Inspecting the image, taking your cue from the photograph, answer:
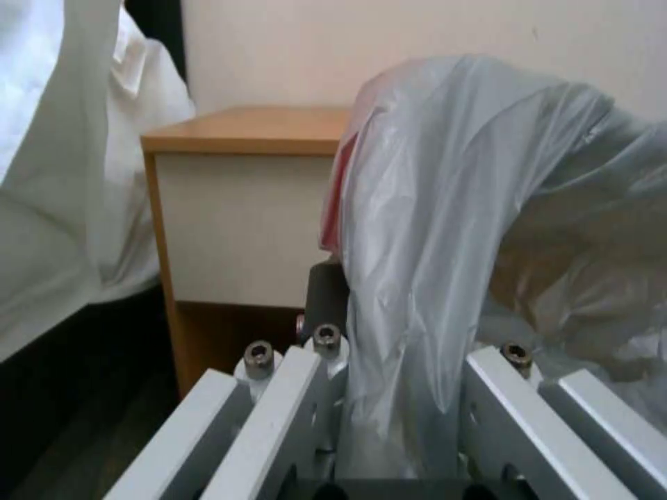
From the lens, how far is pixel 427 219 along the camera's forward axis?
0.10 m

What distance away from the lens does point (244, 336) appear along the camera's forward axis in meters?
0.69

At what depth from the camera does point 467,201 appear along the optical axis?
0.09 metres

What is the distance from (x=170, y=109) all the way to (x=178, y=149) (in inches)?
9.72

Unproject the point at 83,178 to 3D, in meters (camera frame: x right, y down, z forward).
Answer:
(-0.189, -0.040, 0.253)

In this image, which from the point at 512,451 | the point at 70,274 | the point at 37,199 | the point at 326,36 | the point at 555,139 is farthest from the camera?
the point at 326,36

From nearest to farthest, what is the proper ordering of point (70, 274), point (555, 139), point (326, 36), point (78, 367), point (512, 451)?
point (512, 451), point (555, 139), point (70, 274), point (78, 367), point (326, 36)

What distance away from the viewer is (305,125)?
1.481 feet

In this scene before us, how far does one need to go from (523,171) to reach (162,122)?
570mm

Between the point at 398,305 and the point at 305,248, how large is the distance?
313mm

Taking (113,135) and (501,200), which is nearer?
(501,200)

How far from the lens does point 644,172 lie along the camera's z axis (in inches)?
4.32

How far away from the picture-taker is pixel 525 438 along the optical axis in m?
0.07

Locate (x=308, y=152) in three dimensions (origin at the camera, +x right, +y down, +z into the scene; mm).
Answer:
(-26, -75, 352)

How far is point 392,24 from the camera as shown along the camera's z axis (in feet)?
2.03

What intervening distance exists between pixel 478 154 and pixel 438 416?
0.05 meters

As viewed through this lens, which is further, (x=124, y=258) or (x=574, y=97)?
(x=124, y=258)

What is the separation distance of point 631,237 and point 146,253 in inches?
20.00

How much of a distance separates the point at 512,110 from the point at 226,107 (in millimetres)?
677

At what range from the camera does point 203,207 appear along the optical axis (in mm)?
393

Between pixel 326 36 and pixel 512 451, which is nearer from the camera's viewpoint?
pixel 512 451

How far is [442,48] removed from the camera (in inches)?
24.60

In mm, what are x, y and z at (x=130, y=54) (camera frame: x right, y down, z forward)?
(-276, -199, 458)
